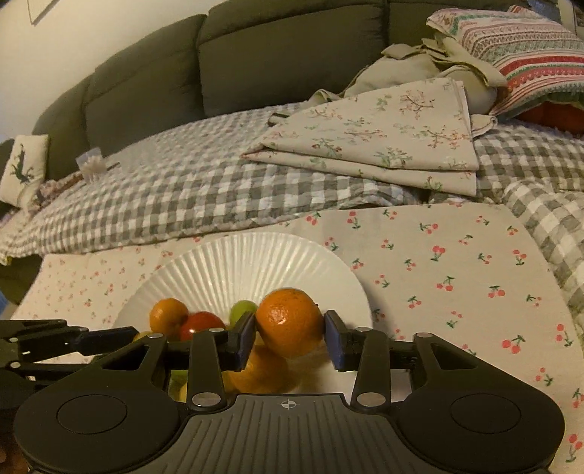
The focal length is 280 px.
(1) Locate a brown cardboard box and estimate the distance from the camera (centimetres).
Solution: no brown cardboard box in view
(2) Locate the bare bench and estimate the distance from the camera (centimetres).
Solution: not in the image
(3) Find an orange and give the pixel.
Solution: (289, 321)
